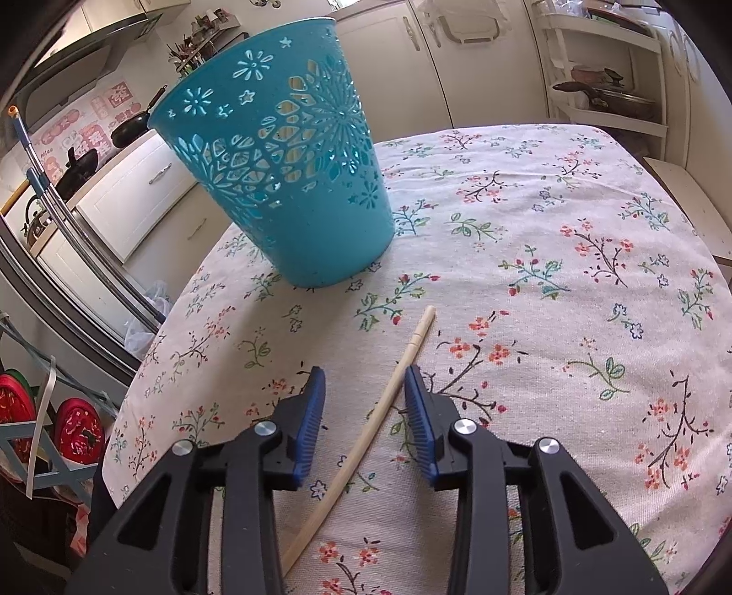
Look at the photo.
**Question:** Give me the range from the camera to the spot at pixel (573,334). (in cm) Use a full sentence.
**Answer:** From the look of it, the spot at pixel (573,334) is 10.7 centimeters from the camera.

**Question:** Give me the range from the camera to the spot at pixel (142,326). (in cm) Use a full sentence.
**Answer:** From the look of it, the spot at pixel (142,326) is 69.9 centimeters from the camera.

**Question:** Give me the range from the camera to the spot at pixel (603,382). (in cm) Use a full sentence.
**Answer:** From the look of it, the spot at pixel (603,382) is 8.7 centimeters from the camera.

